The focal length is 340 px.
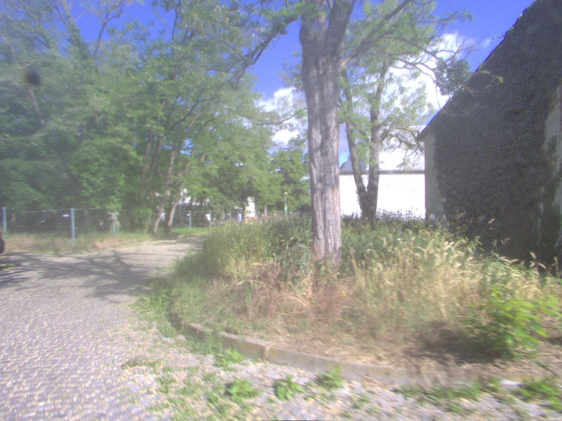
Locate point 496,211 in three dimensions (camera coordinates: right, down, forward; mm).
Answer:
(5499, 27, 8608)

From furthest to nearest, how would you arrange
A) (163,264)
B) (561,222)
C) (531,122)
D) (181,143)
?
1. (181,143)
2. (163,264)
3. (531,122)
4. (561,222)

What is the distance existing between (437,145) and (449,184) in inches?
67.2

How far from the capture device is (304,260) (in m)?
4.77

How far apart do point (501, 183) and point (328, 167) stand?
560cm

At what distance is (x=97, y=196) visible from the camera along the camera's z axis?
20.3 metres

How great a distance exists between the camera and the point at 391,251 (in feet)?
15.8

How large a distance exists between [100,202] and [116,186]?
128cm

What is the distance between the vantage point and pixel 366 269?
197 inches

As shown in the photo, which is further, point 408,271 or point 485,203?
point 485,203

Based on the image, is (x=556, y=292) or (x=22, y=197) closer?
(x=556, y=292)

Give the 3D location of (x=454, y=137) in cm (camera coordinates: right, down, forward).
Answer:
(551, -222, 1081)

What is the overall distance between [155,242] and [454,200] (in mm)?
16729

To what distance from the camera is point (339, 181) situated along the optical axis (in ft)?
16.8

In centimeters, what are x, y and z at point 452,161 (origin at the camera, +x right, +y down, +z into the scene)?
(592, -163, 1175)

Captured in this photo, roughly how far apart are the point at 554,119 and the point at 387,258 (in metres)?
4.86

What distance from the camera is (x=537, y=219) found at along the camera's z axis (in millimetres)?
7200

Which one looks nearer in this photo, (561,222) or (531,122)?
(561,222)

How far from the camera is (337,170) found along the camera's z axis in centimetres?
510

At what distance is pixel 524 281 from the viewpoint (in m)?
4.51

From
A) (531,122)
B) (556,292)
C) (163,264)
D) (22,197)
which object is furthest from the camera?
(22,197)

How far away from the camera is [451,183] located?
11.2 meters

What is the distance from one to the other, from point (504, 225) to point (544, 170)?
1.81 m
